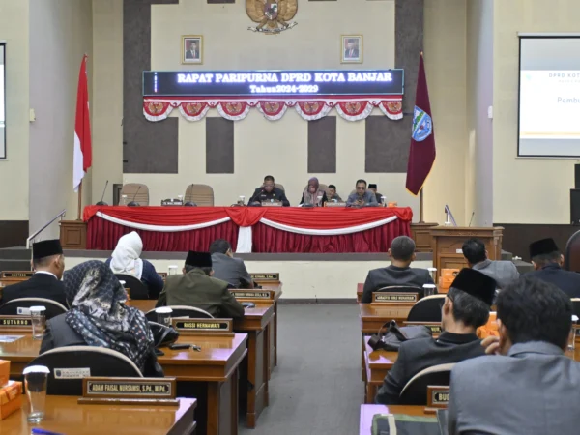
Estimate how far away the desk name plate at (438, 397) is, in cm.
201.2
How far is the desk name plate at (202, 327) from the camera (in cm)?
316.0
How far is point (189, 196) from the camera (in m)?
9.504
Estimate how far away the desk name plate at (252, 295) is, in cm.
447.7
